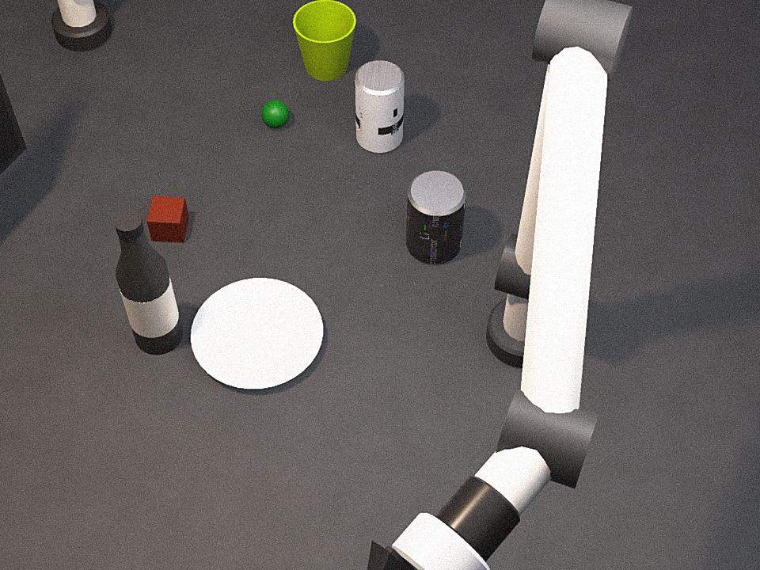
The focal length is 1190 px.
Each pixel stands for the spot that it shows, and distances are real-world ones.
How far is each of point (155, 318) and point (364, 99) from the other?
41.8 centimetres

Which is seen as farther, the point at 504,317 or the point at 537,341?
the point at 504,317

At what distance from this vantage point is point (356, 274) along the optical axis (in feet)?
5.08

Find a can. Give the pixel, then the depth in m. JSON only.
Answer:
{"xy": [435, 217], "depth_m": 1.472}

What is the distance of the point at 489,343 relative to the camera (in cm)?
147.0

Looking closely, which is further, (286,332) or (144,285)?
(286,332)

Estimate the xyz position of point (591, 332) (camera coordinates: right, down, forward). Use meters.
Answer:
(0.267, 0.059, 1.498)

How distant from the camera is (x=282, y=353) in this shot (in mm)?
1473

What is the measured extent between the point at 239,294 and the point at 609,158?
0.56 meters

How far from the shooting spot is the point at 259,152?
5.480ft

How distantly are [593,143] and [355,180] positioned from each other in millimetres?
618

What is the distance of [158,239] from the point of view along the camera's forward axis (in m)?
1.57

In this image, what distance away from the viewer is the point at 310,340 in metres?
1.47

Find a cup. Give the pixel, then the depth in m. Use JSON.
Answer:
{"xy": [324, 28], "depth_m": 1.755}

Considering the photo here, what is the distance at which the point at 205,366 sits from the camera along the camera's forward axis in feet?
4.75

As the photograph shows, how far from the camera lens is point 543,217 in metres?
1.07

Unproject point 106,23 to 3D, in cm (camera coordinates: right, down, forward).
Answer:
(-41.0, -39.2, 177.7)

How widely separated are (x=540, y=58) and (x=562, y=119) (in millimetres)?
69

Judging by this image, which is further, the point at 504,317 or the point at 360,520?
the point at 504,317
